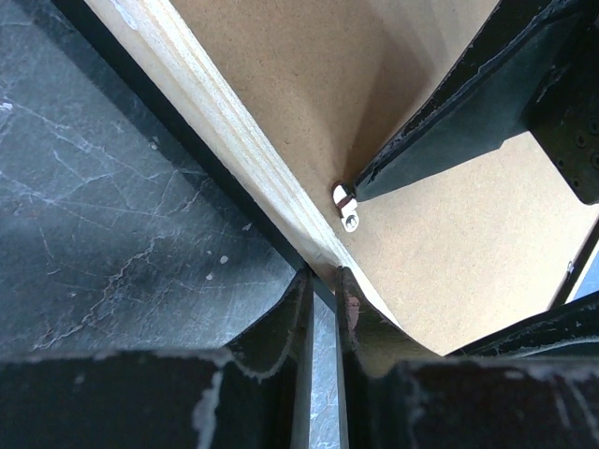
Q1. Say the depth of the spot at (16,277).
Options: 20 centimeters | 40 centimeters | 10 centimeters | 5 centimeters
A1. 10 centimeters

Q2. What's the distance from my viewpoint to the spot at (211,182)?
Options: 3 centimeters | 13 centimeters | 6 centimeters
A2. 13 centimeters

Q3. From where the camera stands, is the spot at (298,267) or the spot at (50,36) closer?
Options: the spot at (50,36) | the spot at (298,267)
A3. the spot at (50,36)

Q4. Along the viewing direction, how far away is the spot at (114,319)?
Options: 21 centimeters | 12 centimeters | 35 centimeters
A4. 12 centimeters

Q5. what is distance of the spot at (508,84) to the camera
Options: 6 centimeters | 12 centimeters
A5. 12 centimeters

